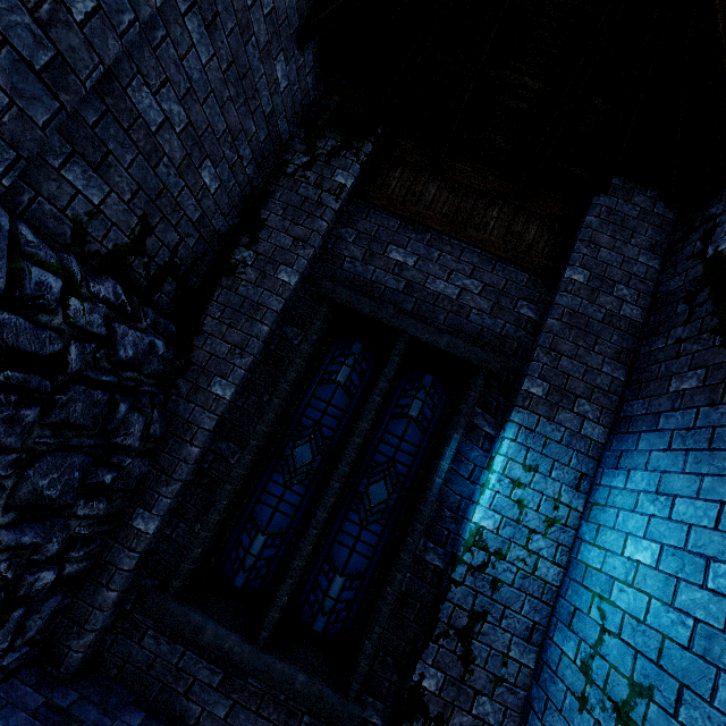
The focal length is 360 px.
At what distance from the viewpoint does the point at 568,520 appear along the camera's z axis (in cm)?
363

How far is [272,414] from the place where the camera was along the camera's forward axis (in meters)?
4.07

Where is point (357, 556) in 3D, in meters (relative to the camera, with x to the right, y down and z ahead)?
(-0.06, 2.20, 4.12)

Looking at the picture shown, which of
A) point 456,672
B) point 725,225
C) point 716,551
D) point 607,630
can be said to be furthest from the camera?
point 725,225

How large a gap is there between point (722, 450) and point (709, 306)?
1530mm

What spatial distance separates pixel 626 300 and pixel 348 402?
137 inches

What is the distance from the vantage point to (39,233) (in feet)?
8.09

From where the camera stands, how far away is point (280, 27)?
3801mm

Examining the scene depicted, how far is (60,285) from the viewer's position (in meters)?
2.47

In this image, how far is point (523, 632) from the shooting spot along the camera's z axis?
3.39 metres

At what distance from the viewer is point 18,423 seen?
7.85ft

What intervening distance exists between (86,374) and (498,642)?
425 cm

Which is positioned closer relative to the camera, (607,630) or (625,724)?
(625,724)

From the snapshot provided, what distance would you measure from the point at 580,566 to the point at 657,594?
3.04 ft

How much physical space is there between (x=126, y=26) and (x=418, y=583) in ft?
16.3

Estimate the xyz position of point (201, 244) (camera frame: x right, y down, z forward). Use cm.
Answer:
(-183, -134, 412)

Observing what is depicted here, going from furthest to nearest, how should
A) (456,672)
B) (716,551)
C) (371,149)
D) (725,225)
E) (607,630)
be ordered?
(371,149), (725,225), (456,672), (607,630), (716,551)

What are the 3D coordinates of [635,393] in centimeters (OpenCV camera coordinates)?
(292, 32, 388)

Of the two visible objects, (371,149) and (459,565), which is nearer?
(459,565)

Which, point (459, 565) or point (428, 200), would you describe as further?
point (428, 200)

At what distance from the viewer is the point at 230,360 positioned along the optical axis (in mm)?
4008

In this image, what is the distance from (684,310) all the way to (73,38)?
17.4ft

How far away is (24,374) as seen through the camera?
7.54 ft
